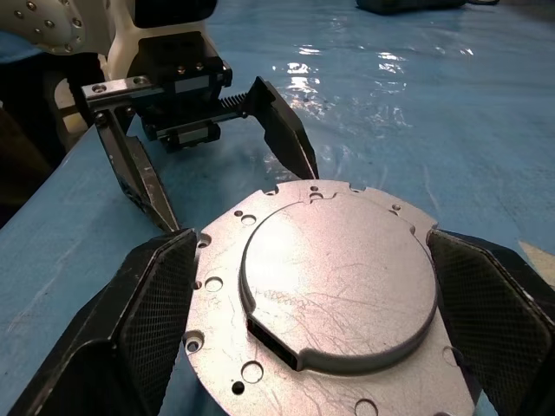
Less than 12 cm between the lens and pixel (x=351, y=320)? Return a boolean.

True

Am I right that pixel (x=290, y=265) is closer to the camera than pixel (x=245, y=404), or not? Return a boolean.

False

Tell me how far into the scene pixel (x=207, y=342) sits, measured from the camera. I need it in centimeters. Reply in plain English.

The camera is separated from pixel (x=207, y=342) by 8.2 cm.

